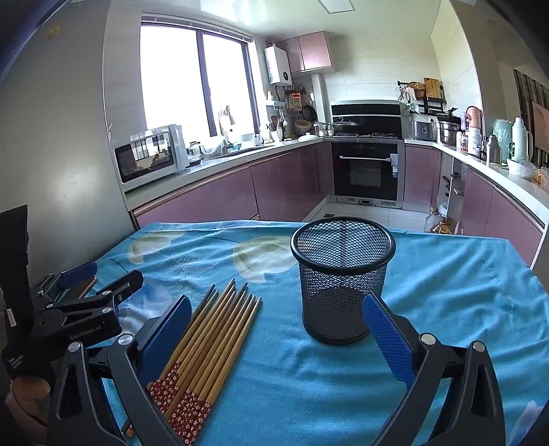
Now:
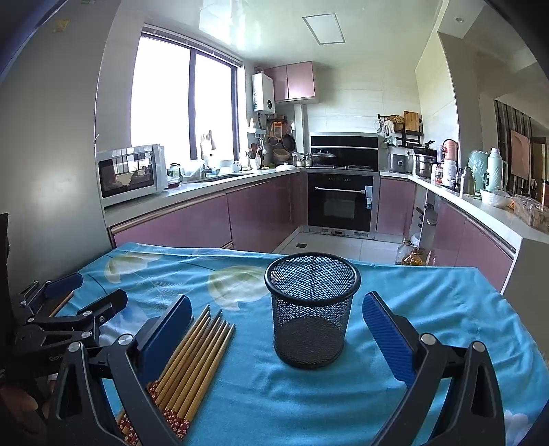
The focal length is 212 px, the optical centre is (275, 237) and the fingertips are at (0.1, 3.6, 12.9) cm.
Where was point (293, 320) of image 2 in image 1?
[323, 291]
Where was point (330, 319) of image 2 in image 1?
[363, 290]
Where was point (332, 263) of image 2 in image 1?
[364, 228]
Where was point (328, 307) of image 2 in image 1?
[361, 276]
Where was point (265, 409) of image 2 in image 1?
[291, 391]
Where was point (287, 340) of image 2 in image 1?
[316, 313]
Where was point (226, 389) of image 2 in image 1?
[251, 369]
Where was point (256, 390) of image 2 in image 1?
[282, 369]
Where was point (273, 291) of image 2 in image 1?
[301, 259]
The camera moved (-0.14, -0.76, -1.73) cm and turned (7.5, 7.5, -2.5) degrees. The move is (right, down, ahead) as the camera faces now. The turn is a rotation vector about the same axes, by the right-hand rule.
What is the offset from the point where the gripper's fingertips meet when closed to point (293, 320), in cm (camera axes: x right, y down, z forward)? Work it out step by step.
Same point in image 1: (323, 291)
Lens distortion: small
With the camera's turn undone = (323, 291) rotated by (-7.5, -7.5, 2.5) degrees = (293, 322)
Disparity in y = 322 - 320 = 2 px, too small to triangulate
Depth by eye: about 17.1 cm
Right of the camera: about 1.5 cm
Down from the camera: about 7.1 cm
From the fingertips = (right, down, depth) - fingertips = (1.5, 7.1, 17.1) - (0.1, 3.6, 12.9) = (1.4, 3.5, 4.2) cm
If I closed now, would that point be between the fingertips? no
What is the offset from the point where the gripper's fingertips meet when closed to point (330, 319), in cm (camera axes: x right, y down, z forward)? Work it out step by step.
Same point in image 1: (363, 290)
Lens distortion: small
With the camera's turn undone = (363, 290) rotated by (-7.5, -7.5, 2.5) degrees = (332, 321)
Disparity in x = 332 - 330 = 2 px, too small to triangulate
Depth by eye: about 16.7 cm
Right of the camera: about 4.7 cm
Down from the camera: about 7.0 cm
From the fingertips = (right, down, depth) - fingertips = (4.7, 7.0, 16.7) - (0.1, 3.6, 12.9) = (4.6, 3.4, 3.8) cm
If I closed now, would that point be between the fingertips? no
